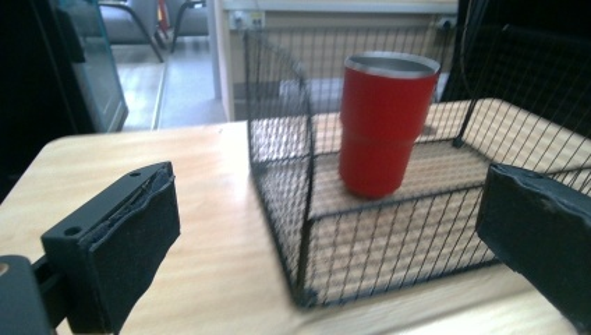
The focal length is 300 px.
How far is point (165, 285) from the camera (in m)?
0.242
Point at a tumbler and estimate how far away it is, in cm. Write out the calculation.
Location: (385, 122)
Endpoints: (342, 121), (421, 129)
Apparent size = √((421 - 342)² + (129 - 121)²) = 79 px
Actual size ≈ 7.4 cm
Distance from the camera = focal length × actual size / apparent size = 300 × 7.4 / 79 = 28.1 cm
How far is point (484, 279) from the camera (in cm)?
25.7
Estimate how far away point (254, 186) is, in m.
0.356
